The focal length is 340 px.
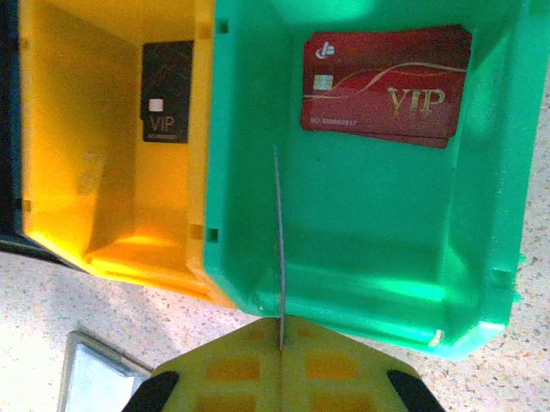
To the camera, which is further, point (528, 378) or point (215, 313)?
point (215, 313)

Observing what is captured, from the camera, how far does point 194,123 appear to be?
15.1 centimetres

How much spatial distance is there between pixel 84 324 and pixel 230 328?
150 millimetres

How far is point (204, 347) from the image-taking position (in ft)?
0.238

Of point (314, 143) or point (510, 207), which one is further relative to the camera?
point (314, 143)

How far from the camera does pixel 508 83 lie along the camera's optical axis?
0.110 m

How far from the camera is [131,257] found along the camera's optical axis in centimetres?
22.2

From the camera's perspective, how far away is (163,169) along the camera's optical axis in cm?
24.6

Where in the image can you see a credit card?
(280, 249)

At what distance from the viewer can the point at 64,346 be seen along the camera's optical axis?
1.019ft

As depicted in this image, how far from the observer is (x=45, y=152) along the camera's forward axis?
19.3 centimetres

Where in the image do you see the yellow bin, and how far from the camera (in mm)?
[111,215], 240 mm

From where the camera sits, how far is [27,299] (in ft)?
1.060

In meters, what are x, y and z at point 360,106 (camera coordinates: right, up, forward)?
(0.048, 0.058, 0.190)

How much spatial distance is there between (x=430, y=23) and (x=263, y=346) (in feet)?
0.600

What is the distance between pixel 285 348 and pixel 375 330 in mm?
115

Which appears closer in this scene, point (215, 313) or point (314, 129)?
point (314, 129)

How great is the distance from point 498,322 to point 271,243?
0.120 meters

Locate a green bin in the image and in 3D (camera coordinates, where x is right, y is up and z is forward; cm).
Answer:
(361, 249), at (5.1, -2.4, 20.3)

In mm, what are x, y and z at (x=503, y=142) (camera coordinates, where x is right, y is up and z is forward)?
(75, 22, 110)
